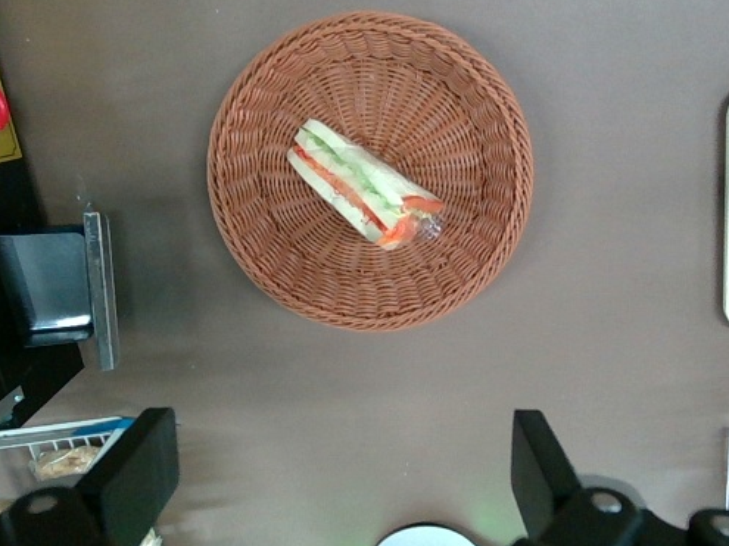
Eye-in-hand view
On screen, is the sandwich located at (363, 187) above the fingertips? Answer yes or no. yes
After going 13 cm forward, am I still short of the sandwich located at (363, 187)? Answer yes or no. yes
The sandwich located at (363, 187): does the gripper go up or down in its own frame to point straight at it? up
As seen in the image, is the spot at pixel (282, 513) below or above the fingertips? below
